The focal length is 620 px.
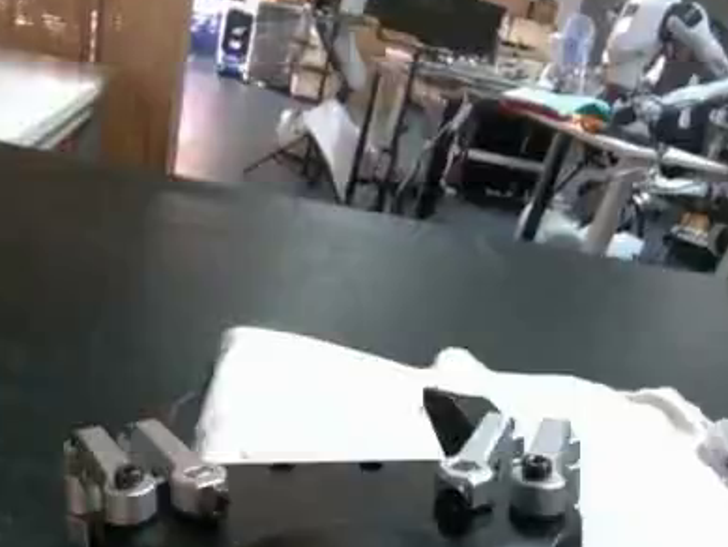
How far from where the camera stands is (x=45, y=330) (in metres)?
0.321

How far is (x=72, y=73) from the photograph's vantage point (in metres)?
0.967

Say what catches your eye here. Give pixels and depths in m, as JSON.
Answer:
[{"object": "T-shirt", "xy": [326, 396], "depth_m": 0.306}]

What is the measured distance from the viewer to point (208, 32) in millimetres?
6476

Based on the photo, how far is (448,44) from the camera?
2285 millimetres

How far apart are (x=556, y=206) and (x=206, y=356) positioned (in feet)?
10.541

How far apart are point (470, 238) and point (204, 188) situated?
0.906 ft

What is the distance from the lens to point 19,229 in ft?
1.370

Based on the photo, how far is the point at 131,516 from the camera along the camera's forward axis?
0.407 ft

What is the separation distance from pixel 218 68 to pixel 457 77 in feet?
14.965

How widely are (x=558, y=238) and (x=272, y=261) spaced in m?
2.759

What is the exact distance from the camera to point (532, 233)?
2729mm

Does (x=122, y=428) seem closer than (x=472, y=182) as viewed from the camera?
Yes

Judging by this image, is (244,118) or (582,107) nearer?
(582,107)

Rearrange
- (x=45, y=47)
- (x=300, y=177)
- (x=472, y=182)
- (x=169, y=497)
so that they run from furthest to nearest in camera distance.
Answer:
(x=472, y=182)
(x=300, y=177)
(x=45, y=47)
(x=169, y=497)

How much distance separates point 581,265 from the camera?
2.185 feet

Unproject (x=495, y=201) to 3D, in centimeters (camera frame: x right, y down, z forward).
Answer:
(86.3, -48.7, 429.0)

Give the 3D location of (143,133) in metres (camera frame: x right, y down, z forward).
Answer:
(-0.388, -0.245, 1.040)
